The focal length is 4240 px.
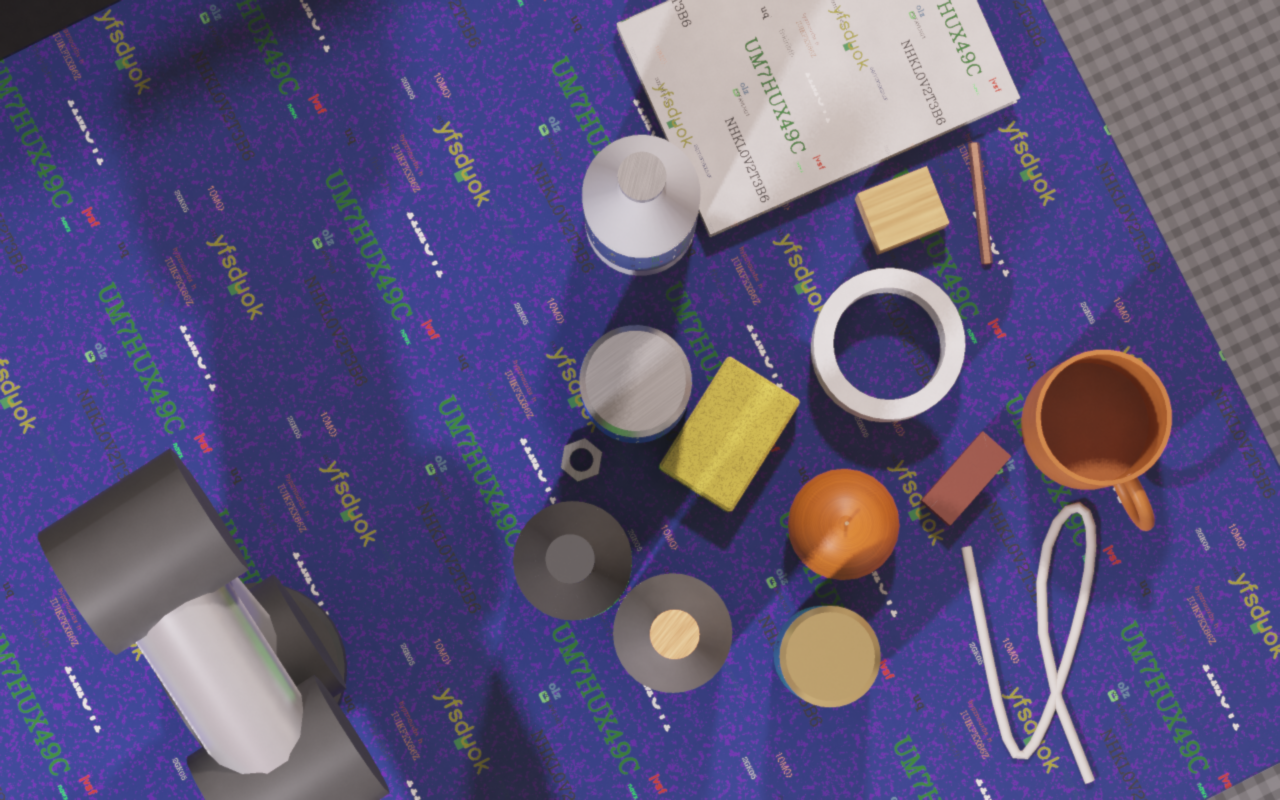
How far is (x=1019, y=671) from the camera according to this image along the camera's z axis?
2.89 metres

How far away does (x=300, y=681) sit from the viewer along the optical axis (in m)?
2.75

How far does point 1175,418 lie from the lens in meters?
2.90

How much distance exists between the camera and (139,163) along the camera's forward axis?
290.4 cm

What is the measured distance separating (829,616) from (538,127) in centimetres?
40.5

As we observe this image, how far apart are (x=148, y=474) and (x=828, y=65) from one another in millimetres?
586

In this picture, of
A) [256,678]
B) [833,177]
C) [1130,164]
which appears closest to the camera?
[256,678]

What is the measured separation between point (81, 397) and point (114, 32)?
251 millimetres

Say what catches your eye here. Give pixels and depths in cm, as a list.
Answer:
- block (965, 478): 287.2 cm
- can (827, 655): 276.7 cm

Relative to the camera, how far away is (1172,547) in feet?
9.49

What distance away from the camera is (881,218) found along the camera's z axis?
2865 mm

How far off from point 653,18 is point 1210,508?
50.6 cm

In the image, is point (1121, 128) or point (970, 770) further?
point (1121, 128)

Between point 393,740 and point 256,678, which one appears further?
point 393,740

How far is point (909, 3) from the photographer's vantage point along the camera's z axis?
2.89m

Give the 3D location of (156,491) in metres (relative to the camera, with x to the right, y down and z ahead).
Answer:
(-0.294, 0.056, 2.580)

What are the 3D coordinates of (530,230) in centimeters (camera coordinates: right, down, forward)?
(-7.5, -11.6, 290.3)

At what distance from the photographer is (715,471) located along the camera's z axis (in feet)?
9.37
